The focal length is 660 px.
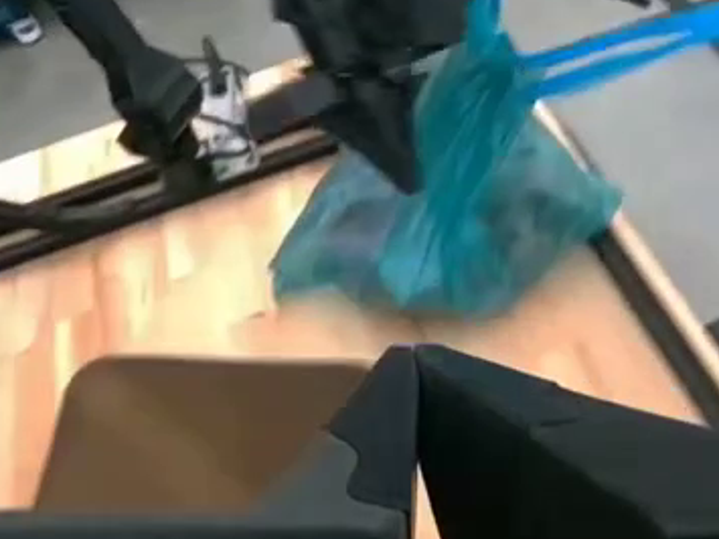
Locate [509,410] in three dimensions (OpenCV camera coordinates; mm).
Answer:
(17, 16, 74)

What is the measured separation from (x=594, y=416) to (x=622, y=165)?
5.627 ft

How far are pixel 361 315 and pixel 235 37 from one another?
70.93 inches

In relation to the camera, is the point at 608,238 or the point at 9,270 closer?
the point at 608,238

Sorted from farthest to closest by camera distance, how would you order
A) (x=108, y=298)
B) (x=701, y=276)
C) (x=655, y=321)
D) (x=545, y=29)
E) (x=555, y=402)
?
1. (x=545, y=29)
2. (x=701, y=276)
3. (x=108, y=298)
4. (x=655, y=321)
5. (x=555, y=402)

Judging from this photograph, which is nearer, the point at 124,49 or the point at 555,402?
the point at 555,402

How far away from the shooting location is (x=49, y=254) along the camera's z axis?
74.7 centimetres

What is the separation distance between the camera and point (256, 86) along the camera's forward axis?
84.8 centimetres

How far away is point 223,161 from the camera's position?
2.440ft

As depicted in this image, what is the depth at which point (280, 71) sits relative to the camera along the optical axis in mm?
857

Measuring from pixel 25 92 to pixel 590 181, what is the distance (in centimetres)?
217.5

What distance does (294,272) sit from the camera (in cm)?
63.6

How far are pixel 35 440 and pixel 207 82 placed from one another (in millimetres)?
448

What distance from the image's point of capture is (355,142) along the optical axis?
43.8 centimetres

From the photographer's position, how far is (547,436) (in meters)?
0.064

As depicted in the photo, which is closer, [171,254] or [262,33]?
[171,254]

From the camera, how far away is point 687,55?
1820 millimetres

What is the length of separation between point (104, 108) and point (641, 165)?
5.288ft

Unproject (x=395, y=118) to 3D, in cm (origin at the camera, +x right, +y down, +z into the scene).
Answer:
(2.3, -9.8, 42.2)

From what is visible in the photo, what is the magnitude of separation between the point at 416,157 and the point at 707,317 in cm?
118.2

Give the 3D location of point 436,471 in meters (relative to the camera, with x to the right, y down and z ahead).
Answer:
(0.010, 0.025, 0.083)

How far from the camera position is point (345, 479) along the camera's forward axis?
64 mm

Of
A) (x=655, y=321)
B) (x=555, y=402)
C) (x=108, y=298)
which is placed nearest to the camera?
(x=555, y=402)
